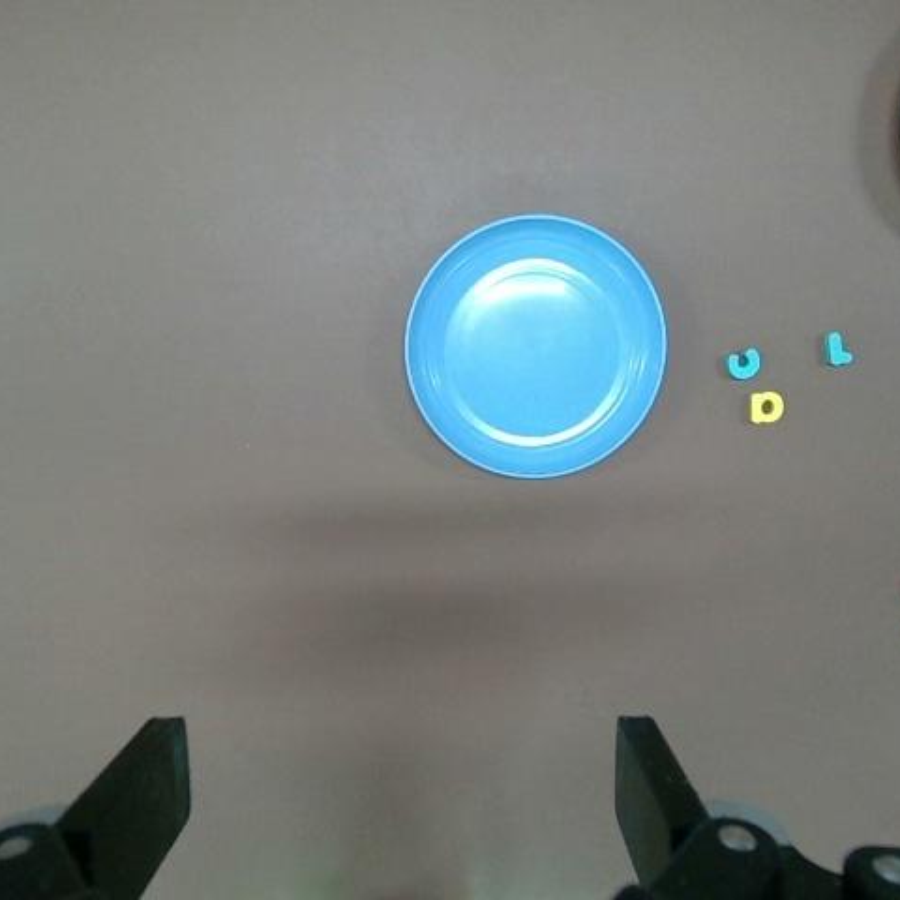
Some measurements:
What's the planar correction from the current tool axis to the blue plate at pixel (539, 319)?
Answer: 7.8 cm right / 13.4 cm up
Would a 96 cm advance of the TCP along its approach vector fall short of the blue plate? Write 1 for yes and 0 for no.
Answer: 0
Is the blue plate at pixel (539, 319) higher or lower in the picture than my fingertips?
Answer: higher
